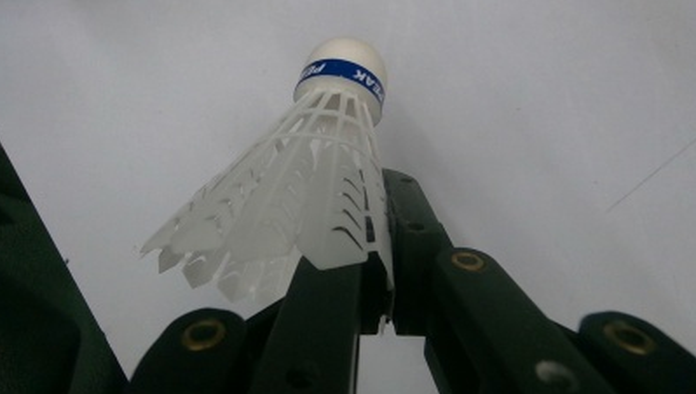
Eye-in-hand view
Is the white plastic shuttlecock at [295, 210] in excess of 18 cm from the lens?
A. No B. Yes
A
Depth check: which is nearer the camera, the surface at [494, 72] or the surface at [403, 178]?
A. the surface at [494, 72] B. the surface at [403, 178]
B
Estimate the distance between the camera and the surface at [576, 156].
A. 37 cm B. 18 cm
B
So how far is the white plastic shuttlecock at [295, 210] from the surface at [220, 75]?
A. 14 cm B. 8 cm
A
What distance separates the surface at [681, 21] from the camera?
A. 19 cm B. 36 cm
A
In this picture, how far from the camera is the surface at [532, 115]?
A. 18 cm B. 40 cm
A
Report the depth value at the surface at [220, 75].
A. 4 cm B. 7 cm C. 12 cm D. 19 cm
D
